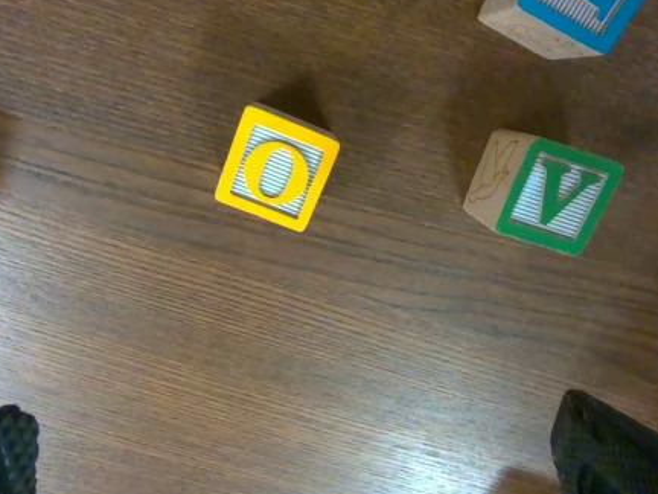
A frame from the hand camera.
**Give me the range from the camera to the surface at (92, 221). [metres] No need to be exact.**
0.18 m.

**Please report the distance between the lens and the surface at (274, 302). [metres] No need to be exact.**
0.19 m.

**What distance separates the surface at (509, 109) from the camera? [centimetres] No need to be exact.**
18 cm.

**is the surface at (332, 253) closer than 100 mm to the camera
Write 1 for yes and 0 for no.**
0

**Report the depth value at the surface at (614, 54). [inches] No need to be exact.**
7 in.

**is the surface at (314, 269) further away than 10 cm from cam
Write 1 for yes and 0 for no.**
1

